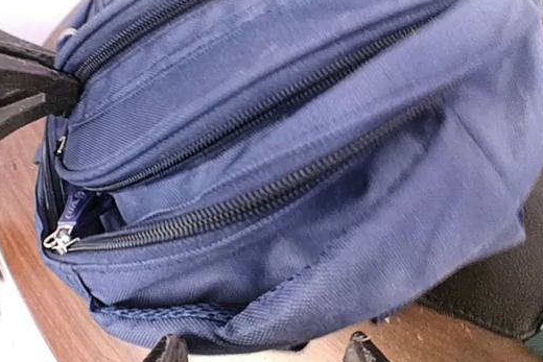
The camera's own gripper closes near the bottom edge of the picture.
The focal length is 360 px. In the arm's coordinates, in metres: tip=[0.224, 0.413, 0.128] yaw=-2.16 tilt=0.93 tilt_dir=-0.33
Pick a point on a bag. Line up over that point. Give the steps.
Bag: pixel (305, 133)
Spot straight below the gripper: (329, 337)
Offset right in the image ≈ 0.017 m (as if seen from straight overhead; perspective puts the point's pixel left of the landing spot)
Offset up in the image ≈ 0.064 m
Image right, in the arm's axes = (cos(yaw), sin(yaw)) = (cos(-2.16), sin(-2.16)) = (-0.556, -0.831)
Image up, in the arm's axes = (-sin(yaw), cos(yaw)) = (0.831, -0.556)
Move = offset right × image right + offset up × image up = 0.017 × (-0.556, -0.831) + 0.064 × (0.831, -0.556) = (0.044, -0.050) m
Goal = tip + move = (0.224, 0.413) + (0.044, -0.050) = (0.268, 0.363) m
Length of the move = √(0.044² + (-0.050)²) = 0.067 m
Lined up before moving (within 0.02 m)? 0.067 ≥ 0.02, so no
